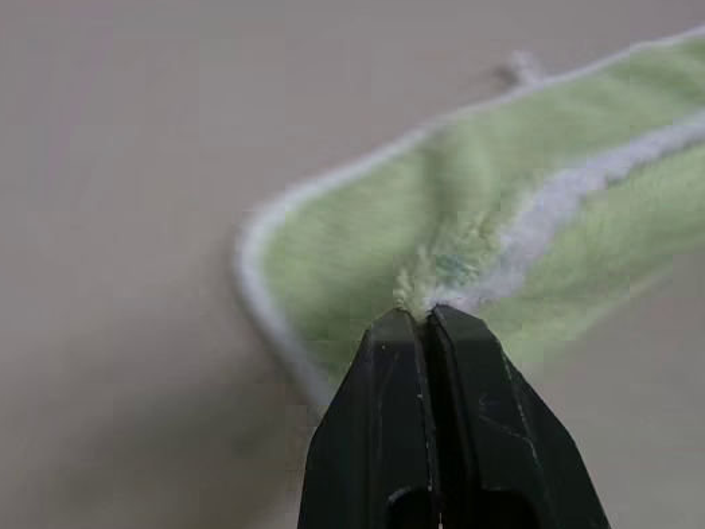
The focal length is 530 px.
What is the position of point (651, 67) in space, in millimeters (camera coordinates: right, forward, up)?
(156, 271, 103)

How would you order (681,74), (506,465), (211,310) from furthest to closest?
1. (681,74)
2. (211,310)
3. (506,465)

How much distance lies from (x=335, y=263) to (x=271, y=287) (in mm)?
25

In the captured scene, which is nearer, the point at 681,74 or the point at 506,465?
the point at 506,465

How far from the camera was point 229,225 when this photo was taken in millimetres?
214

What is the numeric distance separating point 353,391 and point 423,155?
6.86 inches

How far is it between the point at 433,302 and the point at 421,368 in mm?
24

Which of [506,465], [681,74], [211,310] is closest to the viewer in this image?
[506,465]

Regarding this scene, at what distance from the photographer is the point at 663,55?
278mm

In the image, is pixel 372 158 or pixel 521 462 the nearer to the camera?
pixel 521 462

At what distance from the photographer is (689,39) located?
0.954 ft

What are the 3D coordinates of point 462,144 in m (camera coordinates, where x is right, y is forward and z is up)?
(0.048, 0.230, 0.052)

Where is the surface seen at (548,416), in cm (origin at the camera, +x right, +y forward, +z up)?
(2.5, 6.6, -1.9)

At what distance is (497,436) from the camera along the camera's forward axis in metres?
0.062

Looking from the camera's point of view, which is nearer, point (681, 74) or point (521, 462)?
point (521, 462)

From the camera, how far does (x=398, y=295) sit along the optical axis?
3.83 inches

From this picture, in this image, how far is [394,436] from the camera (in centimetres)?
6.3

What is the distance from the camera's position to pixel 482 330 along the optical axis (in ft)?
0.262

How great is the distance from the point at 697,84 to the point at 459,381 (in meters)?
0.270

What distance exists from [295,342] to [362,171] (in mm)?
85

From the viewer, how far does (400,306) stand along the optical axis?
0.095 meters

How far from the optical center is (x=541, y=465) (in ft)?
0.197

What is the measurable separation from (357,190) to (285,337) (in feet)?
0.236
